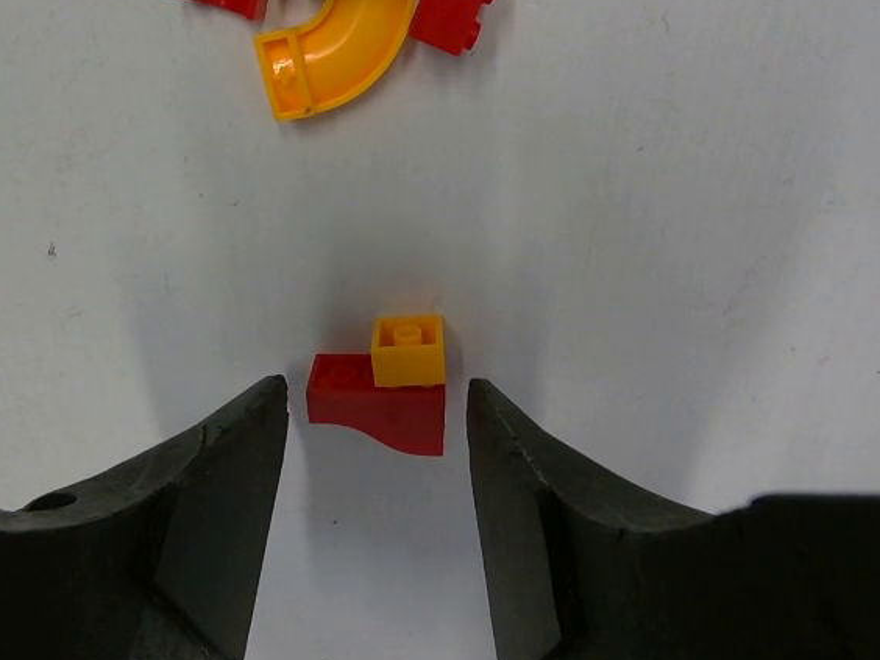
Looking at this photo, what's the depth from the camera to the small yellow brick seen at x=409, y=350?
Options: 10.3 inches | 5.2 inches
5.2 inches
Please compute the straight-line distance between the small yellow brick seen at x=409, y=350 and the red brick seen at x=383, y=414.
0.7 inches.
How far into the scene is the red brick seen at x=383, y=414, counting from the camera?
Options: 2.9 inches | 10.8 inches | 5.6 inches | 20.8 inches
5.6 inches
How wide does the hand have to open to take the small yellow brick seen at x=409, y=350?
0.6 inches.
